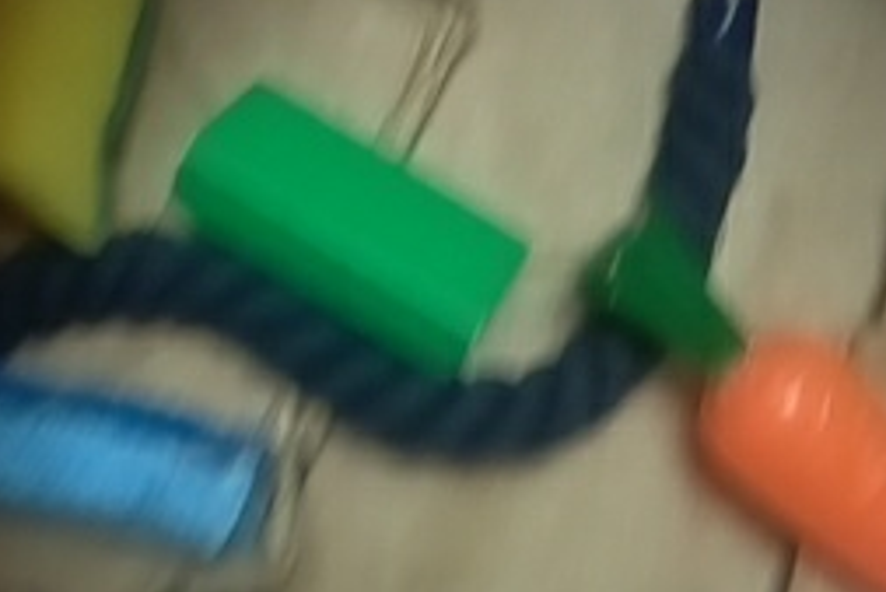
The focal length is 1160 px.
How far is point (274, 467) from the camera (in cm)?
20.9
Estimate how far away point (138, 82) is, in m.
0.226
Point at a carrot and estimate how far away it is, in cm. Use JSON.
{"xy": [807, 443], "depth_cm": 20.1}
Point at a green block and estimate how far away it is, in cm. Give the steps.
Position in the image: (299, 197)
Opposite edges: (201, 137), (491, 313)
Span in pixels = sqrt((491 - 201)^2 + (313 - 137)^2) = 339 px
Real span ≈ 6.0 cm
Depth = focal length * real span / span in pixels = 1160 * 6.0 / 339 = 20.5 cm
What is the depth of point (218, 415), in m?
0.228
